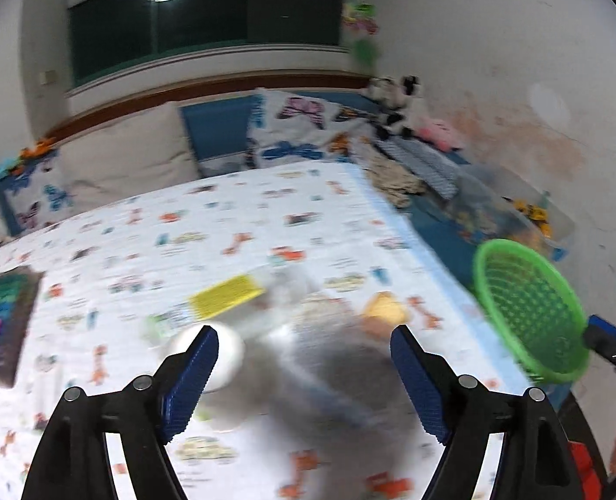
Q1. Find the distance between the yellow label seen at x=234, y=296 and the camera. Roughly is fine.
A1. Close to 9 inches.

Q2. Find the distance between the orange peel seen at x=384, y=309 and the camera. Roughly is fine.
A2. Close to 10 inches.

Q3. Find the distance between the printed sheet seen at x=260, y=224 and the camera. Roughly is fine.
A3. Close to 16 inches.

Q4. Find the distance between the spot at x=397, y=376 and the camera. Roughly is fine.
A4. Close to 6 inches.

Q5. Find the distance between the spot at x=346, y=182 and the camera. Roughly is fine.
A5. Close to 20 inches.

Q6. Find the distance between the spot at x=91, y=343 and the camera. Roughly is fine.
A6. Close to 9 inches.

